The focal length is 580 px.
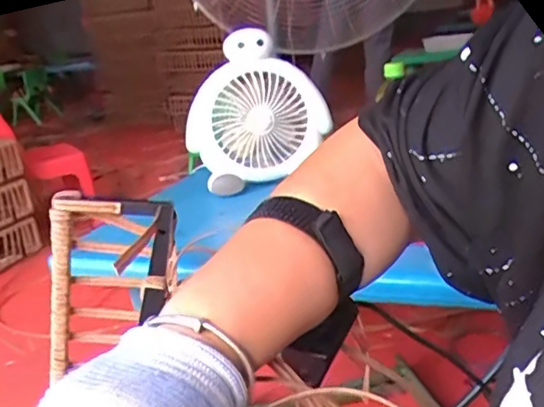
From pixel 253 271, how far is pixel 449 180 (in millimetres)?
128

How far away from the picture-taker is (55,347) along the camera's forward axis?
68.7cm

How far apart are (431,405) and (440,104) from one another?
3.502 ft

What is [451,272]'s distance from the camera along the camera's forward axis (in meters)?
0.38

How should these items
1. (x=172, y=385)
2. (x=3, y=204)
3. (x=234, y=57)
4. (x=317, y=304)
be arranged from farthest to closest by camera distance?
(x=3, y=204), (x=234, y=57), (x=317, y=304), (x=172, y=385)

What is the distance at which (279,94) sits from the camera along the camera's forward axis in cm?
106.1

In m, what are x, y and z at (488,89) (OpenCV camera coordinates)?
(0.114, -0.060, 0.305)

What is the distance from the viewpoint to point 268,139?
3.541 feet

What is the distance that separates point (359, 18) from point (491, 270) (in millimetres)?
1505

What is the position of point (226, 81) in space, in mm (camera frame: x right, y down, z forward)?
(-83, -223, 1057)

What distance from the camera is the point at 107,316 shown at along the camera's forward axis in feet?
2.33

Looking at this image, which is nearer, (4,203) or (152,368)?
(152,368)

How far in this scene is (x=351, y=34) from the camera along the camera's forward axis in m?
1.70

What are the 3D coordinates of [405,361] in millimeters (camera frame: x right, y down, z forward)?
(291, 344, 1261)

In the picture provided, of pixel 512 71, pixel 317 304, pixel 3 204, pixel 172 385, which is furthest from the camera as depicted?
pixel 3 204

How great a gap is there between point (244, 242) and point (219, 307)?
5.5 cm

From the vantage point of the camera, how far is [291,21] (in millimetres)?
1745

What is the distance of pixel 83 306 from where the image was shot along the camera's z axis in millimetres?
708

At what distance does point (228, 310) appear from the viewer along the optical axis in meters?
0.30

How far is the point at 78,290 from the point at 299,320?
43.8 cm

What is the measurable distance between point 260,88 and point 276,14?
695 mm

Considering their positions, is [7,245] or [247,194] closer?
[247,194]

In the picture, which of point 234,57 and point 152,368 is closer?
point 152,368
